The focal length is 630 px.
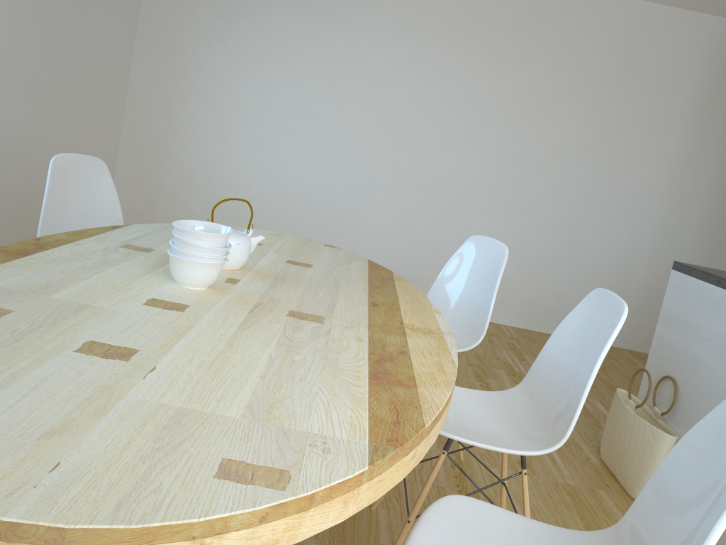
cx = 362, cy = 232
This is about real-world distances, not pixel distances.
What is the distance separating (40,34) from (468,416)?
319cm

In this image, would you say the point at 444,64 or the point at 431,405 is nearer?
the point at 431,405

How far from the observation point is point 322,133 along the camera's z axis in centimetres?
496

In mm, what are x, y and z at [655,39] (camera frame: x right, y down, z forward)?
(2262, -1495, 4853)

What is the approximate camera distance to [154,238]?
2094mm

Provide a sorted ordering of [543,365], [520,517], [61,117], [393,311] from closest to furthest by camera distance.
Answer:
[520,517] < [393,311] < [543,365] < [61,117]

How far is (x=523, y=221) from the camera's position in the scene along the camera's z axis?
5.04m

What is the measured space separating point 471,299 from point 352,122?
2643mm

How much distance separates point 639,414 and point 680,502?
1864mm

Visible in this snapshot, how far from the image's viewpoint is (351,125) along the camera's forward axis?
495 cm

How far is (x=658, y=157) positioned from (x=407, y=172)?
1.99 meters

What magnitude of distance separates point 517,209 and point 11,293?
424cm

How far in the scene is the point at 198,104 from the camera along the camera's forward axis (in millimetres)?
4942

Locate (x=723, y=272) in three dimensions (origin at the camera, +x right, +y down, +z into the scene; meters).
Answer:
(1.57, 0.17, 2.73)

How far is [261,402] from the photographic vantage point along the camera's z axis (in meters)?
1.00

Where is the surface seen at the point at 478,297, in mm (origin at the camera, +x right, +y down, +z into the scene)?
(478, 269, 2603)

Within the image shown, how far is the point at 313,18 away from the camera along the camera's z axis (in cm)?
485

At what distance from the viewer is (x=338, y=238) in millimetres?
5066

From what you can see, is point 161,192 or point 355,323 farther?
point 161,192

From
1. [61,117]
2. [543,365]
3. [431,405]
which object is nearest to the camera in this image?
[431,405]

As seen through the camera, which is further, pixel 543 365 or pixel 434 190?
pixel 434 190

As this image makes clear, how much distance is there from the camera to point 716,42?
4.85m

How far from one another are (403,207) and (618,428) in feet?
8.75
